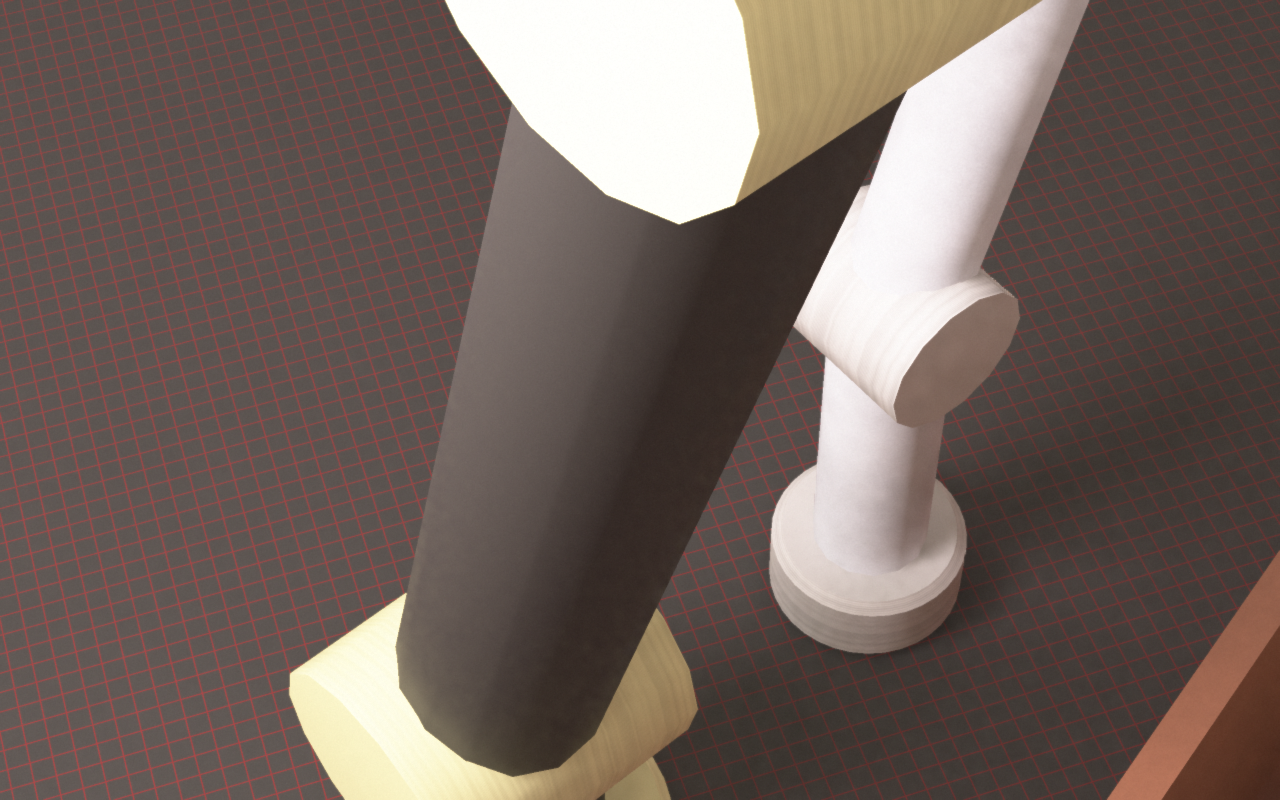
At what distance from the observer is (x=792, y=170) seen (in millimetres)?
426

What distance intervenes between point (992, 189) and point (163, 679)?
0.381m

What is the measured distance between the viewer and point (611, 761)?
77.8 cm

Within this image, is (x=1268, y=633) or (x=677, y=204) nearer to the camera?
(x=677, y=204)

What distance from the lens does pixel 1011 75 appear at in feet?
2.439

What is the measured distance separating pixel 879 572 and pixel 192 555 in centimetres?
27.3

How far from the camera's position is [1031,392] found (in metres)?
1.023

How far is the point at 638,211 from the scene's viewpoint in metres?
0.440

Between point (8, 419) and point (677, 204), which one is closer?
point (677, 204)

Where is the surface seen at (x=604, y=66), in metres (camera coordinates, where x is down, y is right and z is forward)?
(-0.051, -0.005, 0.379)

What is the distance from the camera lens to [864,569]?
3.040ft

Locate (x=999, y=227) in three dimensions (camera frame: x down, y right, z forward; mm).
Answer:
(-75, 157, 1077)

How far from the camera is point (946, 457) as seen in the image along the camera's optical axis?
1.004m

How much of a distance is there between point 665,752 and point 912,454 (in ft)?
0.501

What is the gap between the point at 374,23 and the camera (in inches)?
45.50

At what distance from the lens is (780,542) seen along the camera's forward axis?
3.083ft

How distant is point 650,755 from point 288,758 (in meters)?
0.183

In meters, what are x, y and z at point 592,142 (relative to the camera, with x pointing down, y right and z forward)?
(-0.041, -0.008, 0.397)

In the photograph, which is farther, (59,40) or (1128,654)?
(59,40)

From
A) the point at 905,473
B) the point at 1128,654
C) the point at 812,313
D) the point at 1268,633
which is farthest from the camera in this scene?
the point at 1128,654

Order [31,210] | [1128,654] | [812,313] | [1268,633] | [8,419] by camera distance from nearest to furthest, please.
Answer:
[1268,633], [812,313], [1128,654], [8,419], [31,210]

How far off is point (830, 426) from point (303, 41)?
397 millimetres

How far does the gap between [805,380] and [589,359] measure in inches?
21.19
